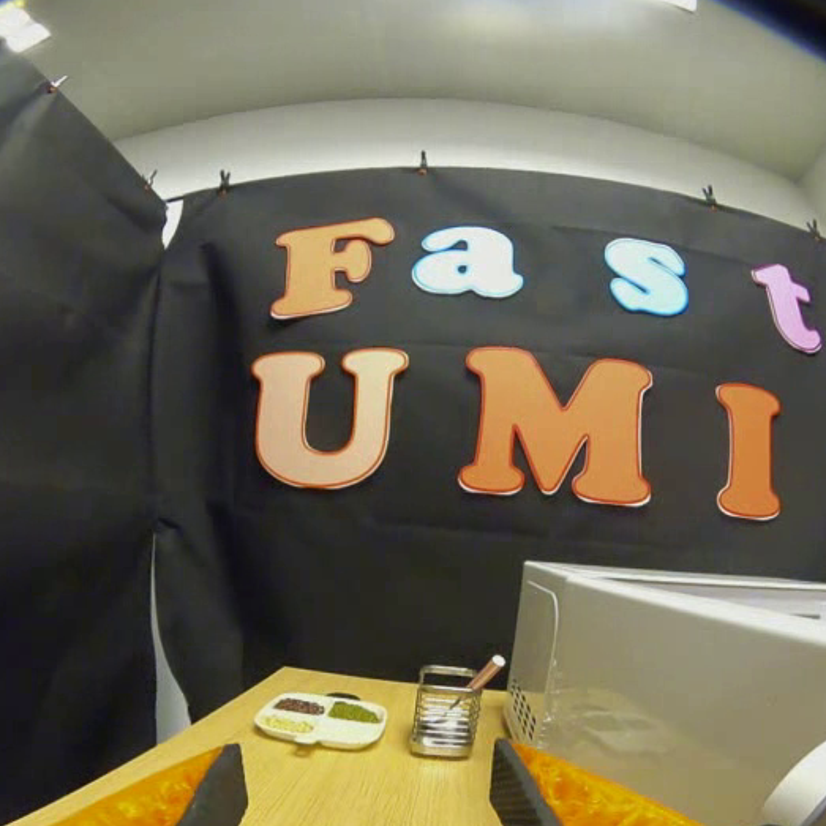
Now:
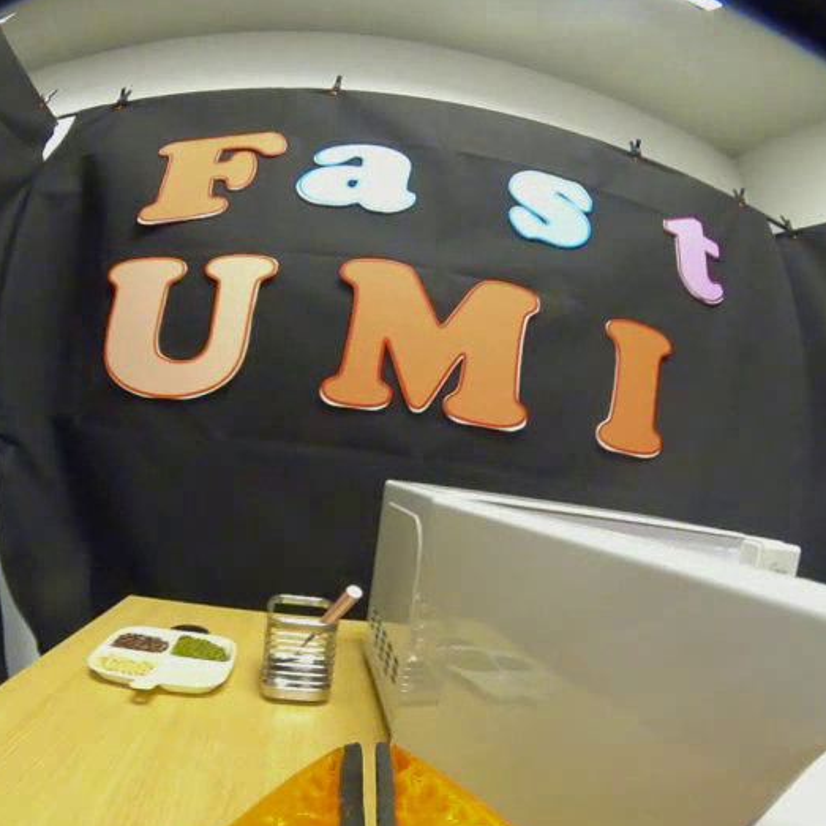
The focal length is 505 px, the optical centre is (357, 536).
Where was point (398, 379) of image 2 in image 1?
[529, 463]
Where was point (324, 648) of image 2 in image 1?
[468, 711]
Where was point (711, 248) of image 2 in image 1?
[801, 293]
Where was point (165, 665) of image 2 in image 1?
[322, 725]
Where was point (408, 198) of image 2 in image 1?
[515, 280]
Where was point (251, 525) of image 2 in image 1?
[400, 602]
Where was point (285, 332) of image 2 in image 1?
[421, 422]
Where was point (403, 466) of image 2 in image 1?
[539, 546]
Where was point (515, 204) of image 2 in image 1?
[614, 276]
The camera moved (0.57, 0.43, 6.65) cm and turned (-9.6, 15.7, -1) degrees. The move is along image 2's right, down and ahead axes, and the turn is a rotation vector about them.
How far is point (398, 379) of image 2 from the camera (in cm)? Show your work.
Same point in image 1: (529, 463)
Lens distortion: too large to triangulate
Estimated depth ~ 78.9 cm
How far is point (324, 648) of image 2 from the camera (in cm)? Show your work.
Same point in image 1: (468, 711)
Lens distortion: too large to triangulate
Estimated depth ~ 48.5 cm
